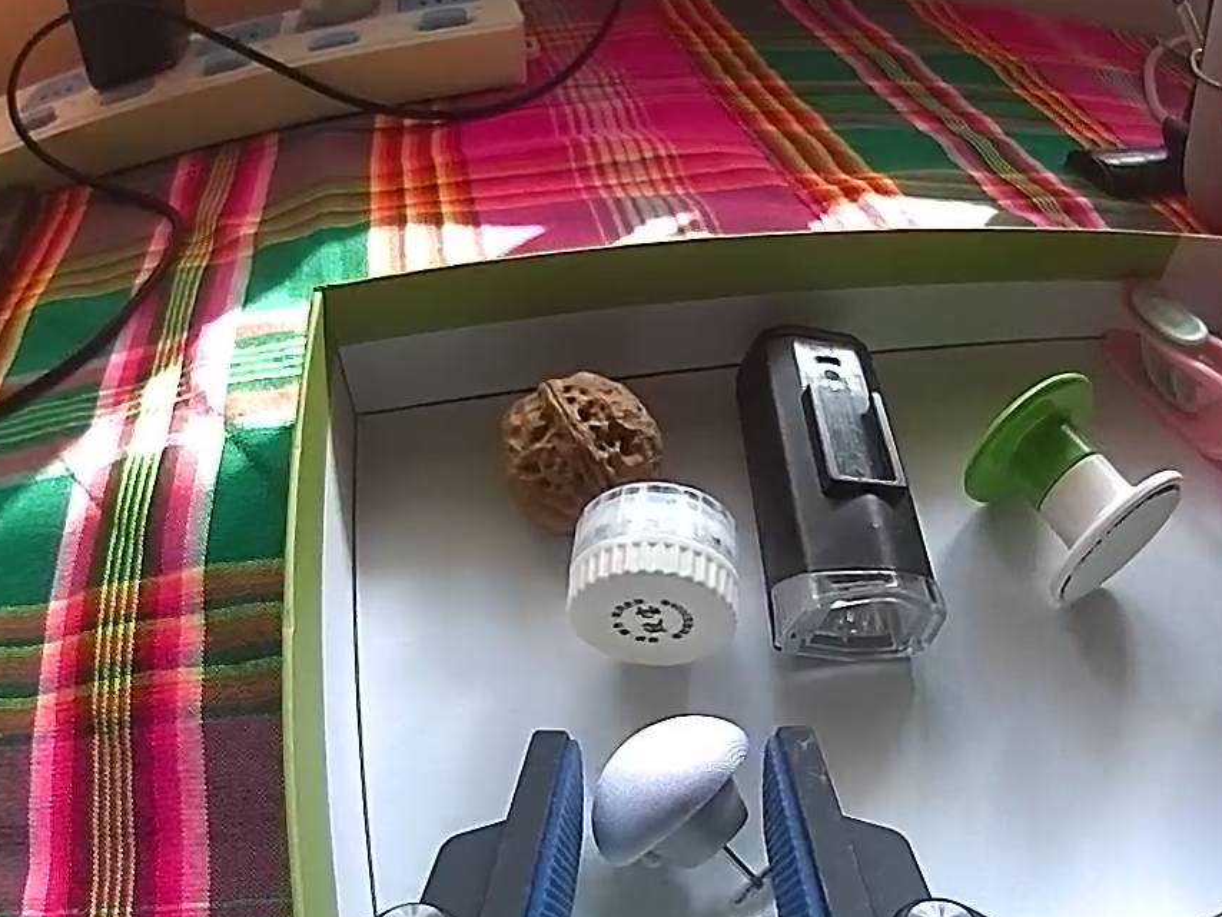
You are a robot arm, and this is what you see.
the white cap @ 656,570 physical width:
25mm
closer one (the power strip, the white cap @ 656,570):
the white cap
